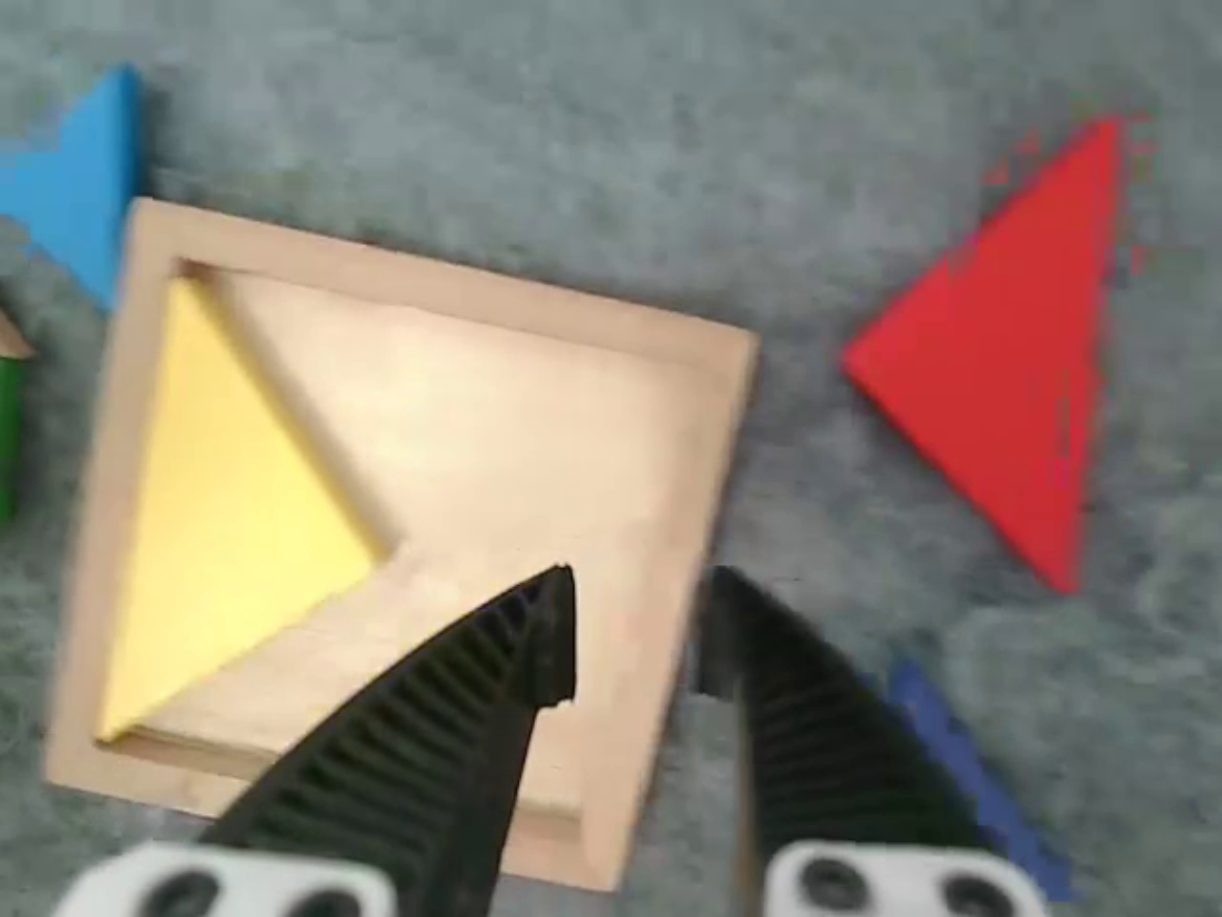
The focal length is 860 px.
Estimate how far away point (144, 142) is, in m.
0.180
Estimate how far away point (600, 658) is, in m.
0.187
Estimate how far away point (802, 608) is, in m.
0.184
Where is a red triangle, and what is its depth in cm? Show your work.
Position in the image: (1022, 383)
Edge pixels: (862, 329), (1099, 355)
Size in the image = sqrt((1099 - 862)**2 + (355 - 329)**2) = 238 px
Actual size ~ 4.8 cm
Depth = focal length * actual size / size in the image = 860 * 4.8 / 238 = 17.3 cm
